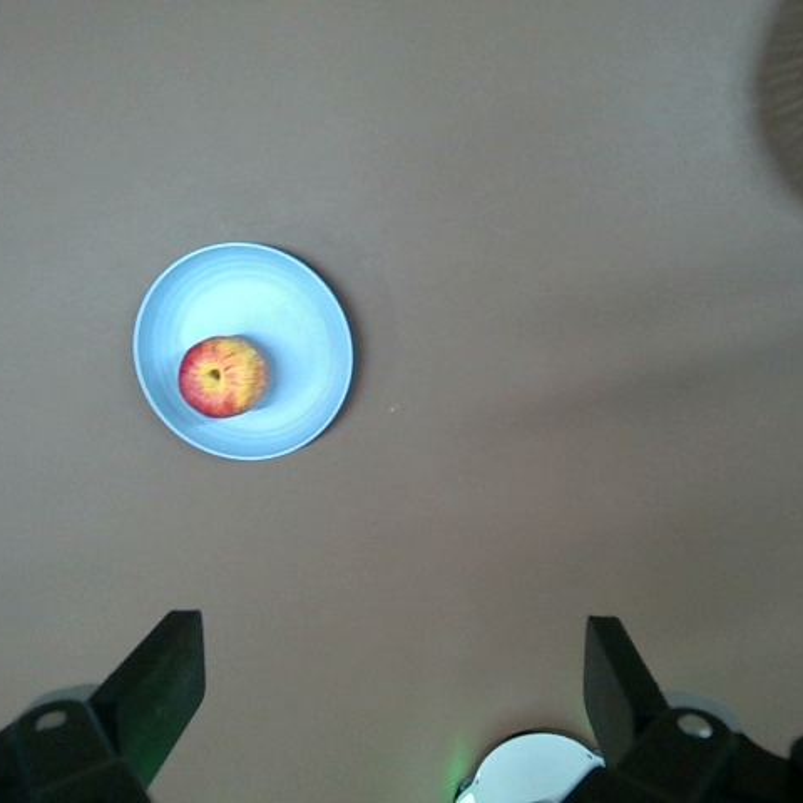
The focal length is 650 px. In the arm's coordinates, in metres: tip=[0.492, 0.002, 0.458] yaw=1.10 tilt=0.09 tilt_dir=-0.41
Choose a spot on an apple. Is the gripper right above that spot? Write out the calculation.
Apple: pixel (221, 368)
Going straight down, the gripper lands at: (423, 386)
Offset right in the picture ≈ -0.171 m
Offset up in the picture ≈ 0.028 m
Picture right, in the arm's axes = (cos(yaw), sin(yaw)) = (cos(1.10), sin(1.10)) = (0.454, 0.891)
Picture up, in the arm's axes = (-sin(yaw), cos(yaw)) = (-0.891, 0.454)
Move = offset right × picture right + offset up × picture up = -0.171 × (0.454, 0.891) + 0.028 × (-0.891, 0.454) = (-0.103, -0.140) m
Goal = tip + move = (0.492, 0.002) + (-0.103, -0.140) = (0.389, -0.138) m
Distance to move = √((-0.103)² + (-0.140)²) = 0.174 m
Lined up (within 0.02 m)? 0.174 ≥ 0.02, so no
